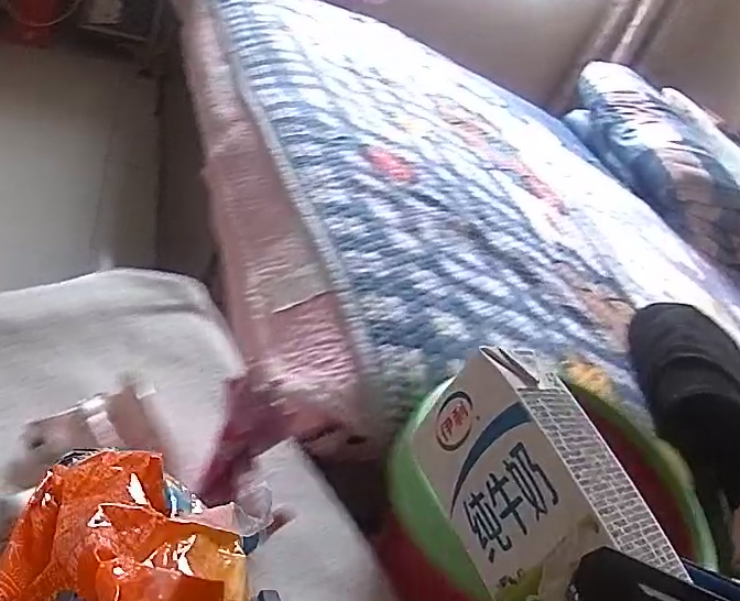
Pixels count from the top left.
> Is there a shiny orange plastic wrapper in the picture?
Yes, a shiny orange wrapper is at the lower left.
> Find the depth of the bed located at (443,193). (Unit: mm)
Looks like 876 mm.
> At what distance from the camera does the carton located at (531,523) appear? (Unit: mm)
Somewhere near 203 mm.
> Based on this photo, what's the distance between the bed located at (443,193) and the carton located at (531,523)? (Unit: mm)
Around 705 mm.
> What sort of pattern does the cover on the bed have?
It has wavy blue and white markings with some small colourful patches.
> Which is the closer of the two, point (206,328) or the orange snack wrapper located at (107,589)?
The orange snack wrapper located at (107,589) is in front.
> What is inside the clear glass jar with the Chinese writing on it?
It's a milk carton, not a glass jar.
